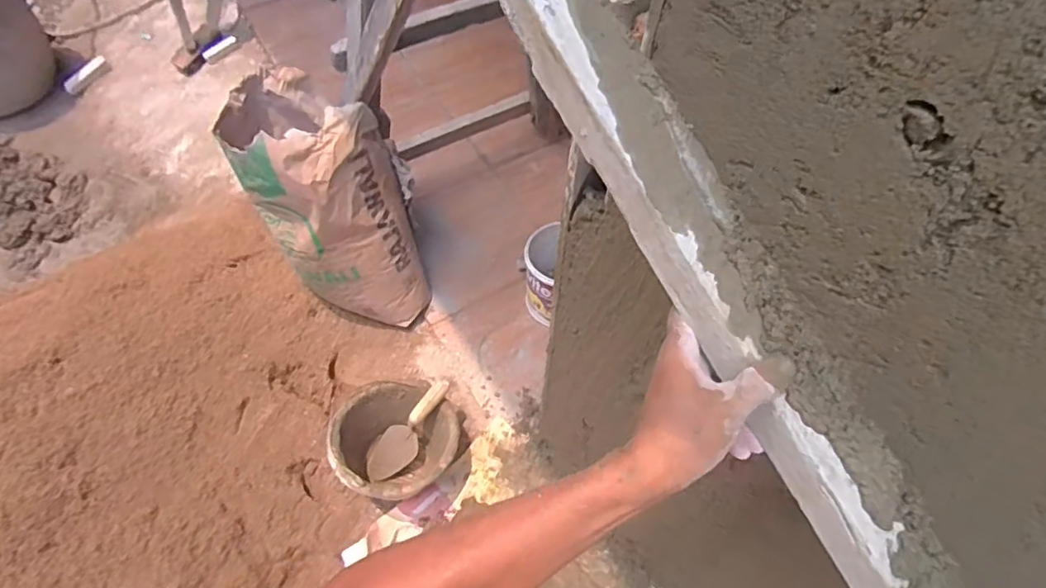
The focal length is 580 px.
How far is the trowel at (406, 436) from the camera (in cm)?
124.9
